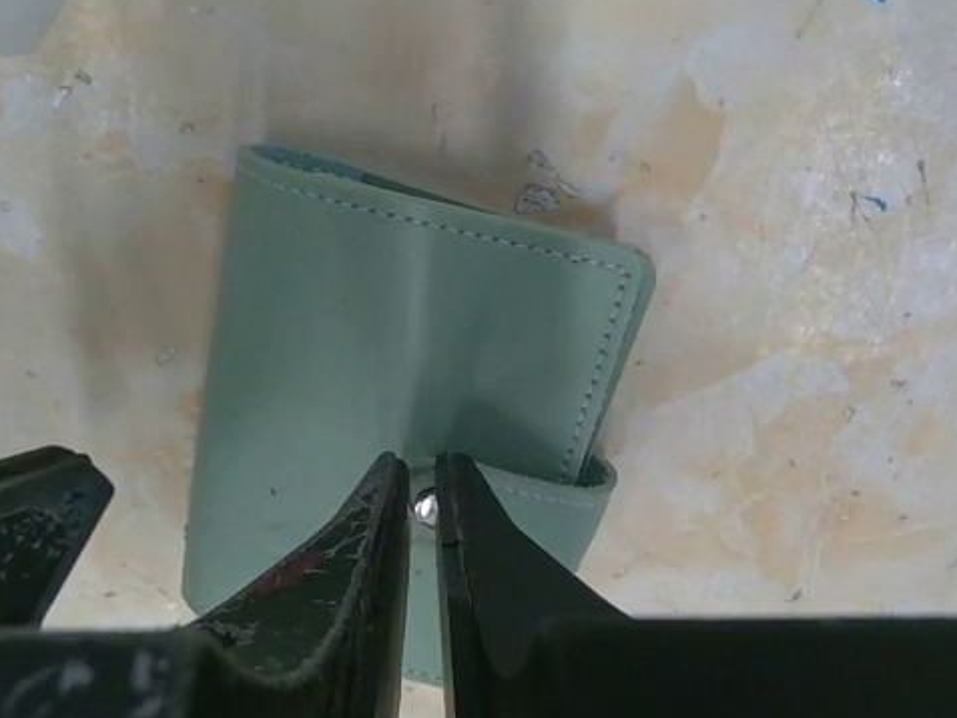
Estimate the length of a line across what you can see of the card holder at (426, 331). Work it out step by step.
True span ≈ 7.6 cm
Edges: (206, 374), (595, 430)
Span in pixels = √((595 − 206)² + (430 − 374)²) = 393 px
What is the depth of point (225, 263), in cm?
16.2
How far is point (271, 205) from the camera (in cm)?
15.1
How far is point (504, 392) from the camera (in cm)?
15.6
